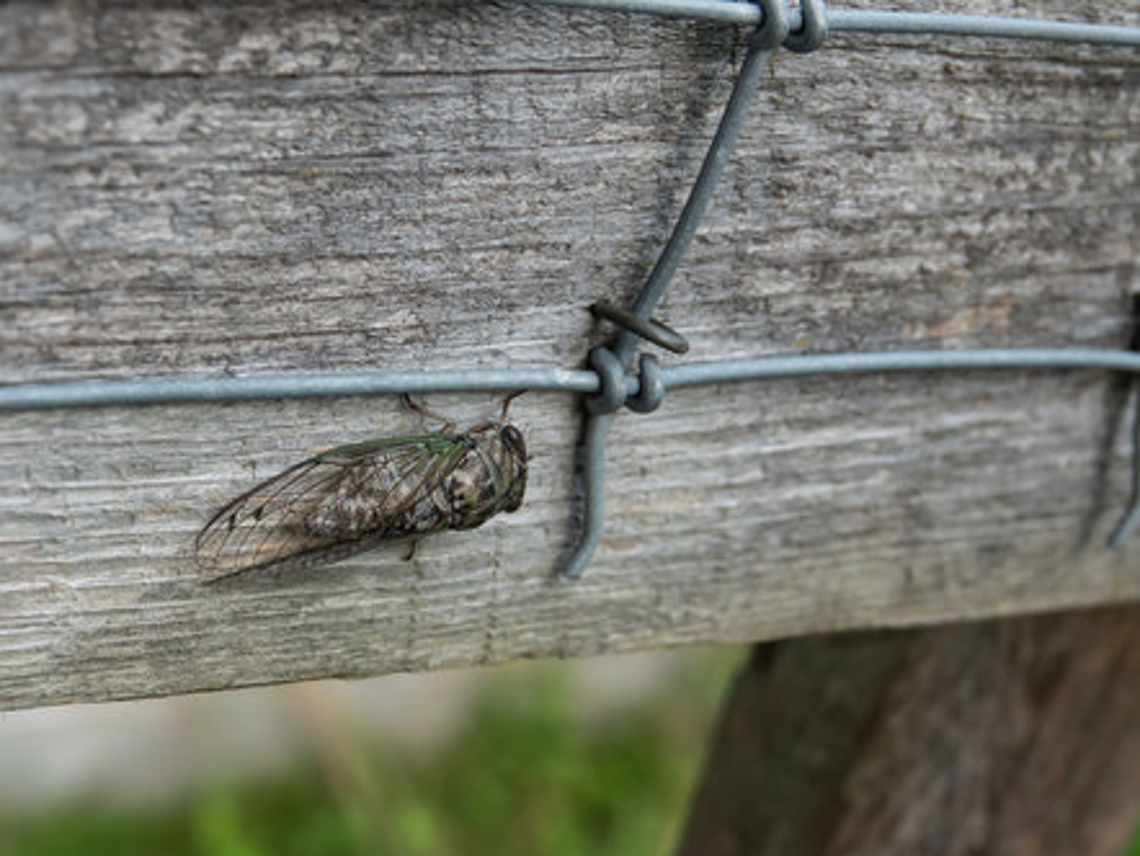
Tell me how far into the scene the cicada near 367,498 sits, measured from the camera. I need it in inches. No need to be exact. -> 14 inches
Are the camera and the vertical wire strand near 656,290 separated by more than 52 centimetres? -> No
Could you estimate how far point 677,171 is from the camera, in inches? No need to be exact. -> 14 inches
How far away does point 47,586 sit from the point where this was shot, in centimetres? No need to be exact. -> 35 centimetres
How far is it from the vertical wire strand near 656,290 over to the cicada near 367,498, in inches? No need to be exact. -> 2 inches
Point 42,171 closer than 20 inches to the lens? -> Yes
